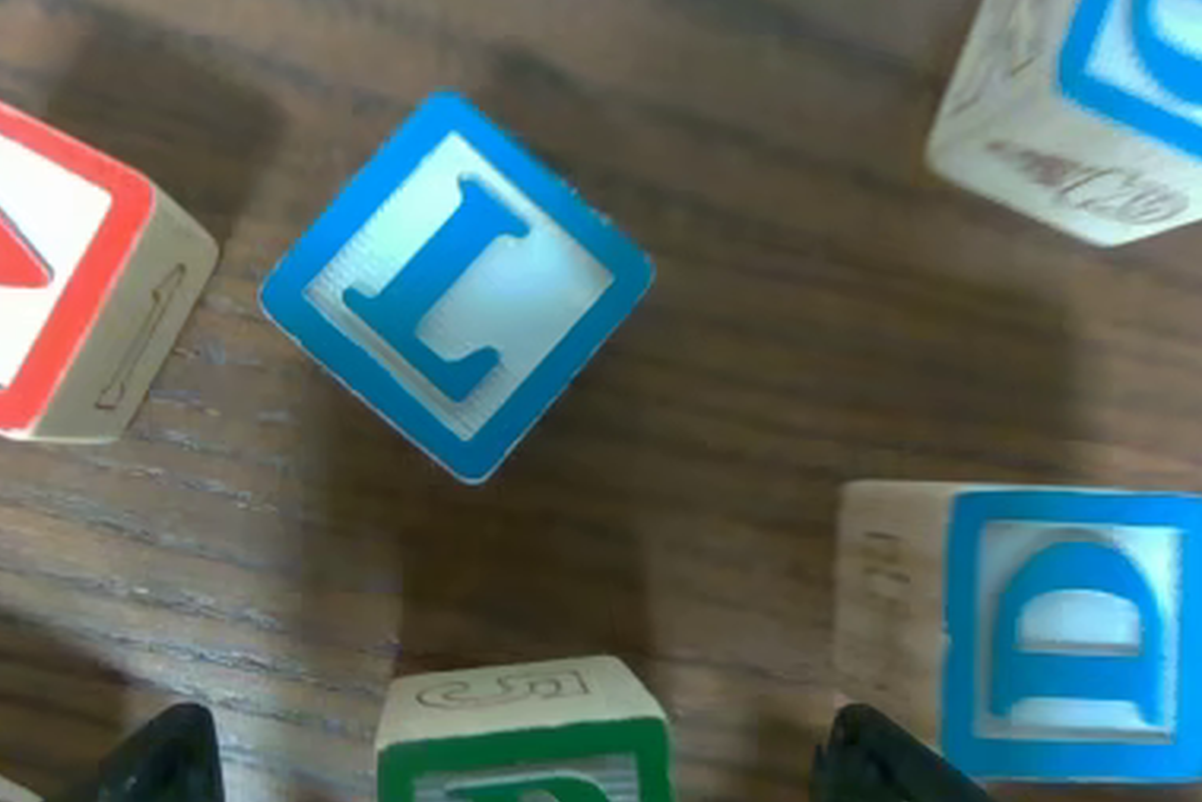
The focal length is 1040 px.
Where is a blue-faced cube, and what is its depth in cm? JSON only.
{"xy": [458, 286], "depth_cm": 10.4}
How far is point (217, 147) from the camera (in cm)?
13.3
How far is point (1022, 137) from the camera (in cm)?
12.1
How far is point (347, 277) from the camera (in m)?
0.104
